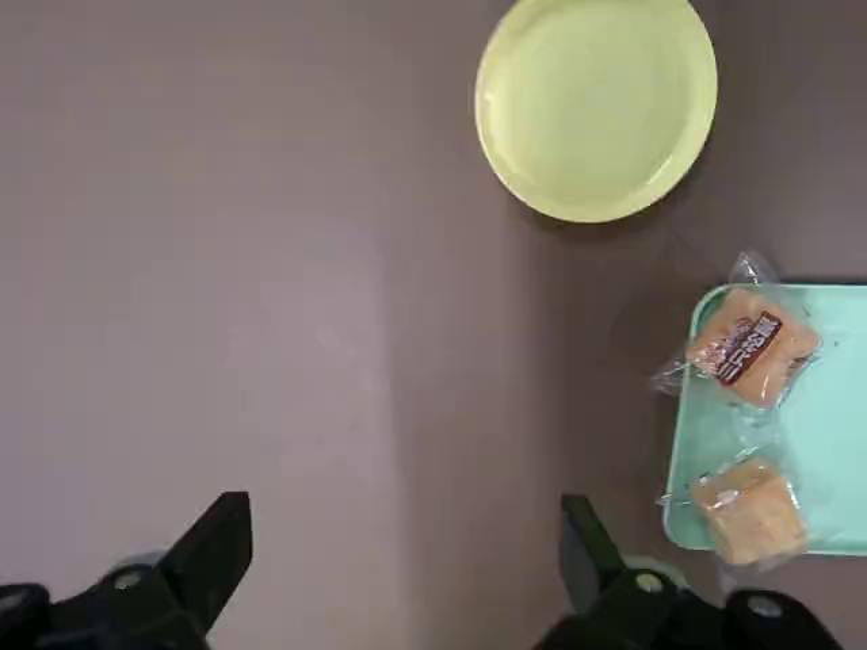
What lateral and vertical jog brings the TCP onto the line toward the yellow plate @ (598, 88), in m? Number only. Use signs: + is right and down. 0.133, -0.211
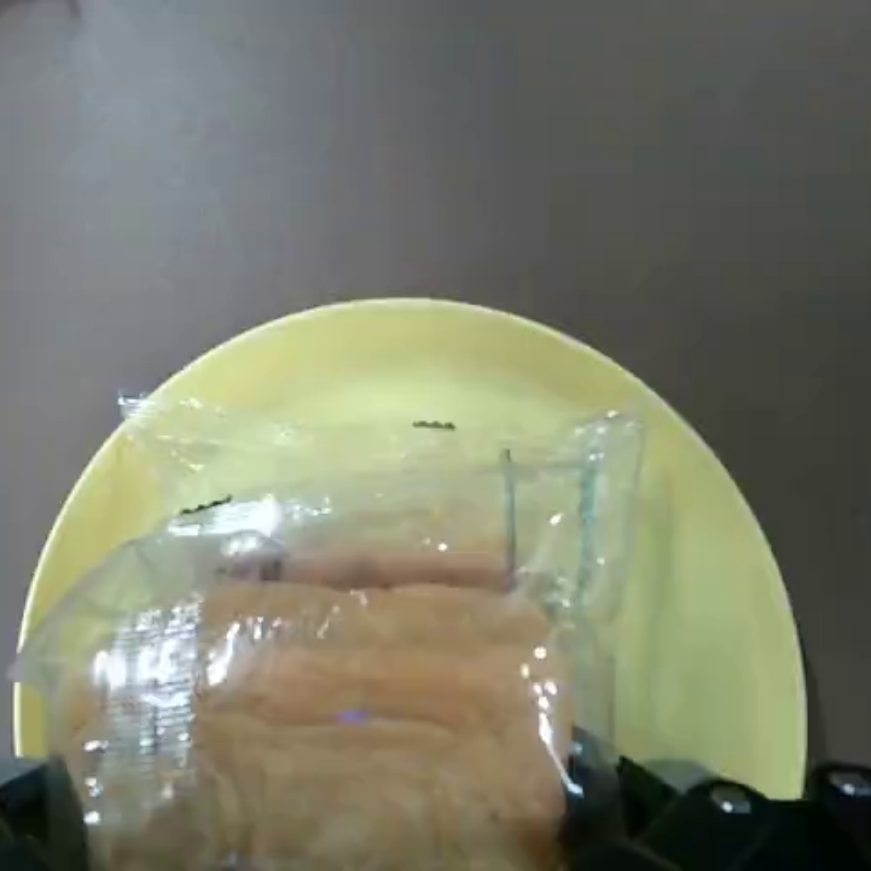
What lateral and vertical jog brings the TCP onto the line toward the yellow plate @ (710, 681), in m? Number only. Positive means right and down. 0.080, 0.006
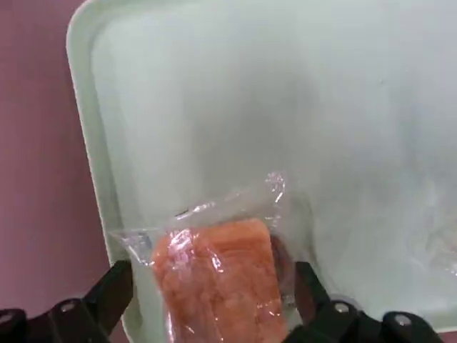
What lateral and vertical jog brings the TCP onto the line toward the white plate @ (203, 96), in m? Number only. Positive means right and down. -0.011, -0.101
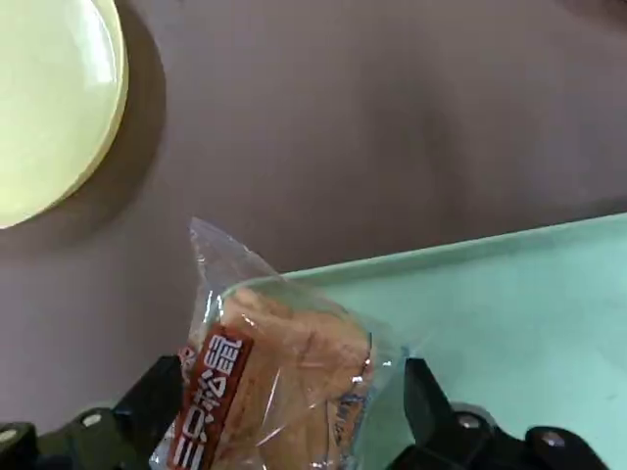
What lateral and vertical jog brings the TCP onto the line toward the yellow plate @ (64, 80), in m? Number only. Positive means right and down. -0.138, -0.134
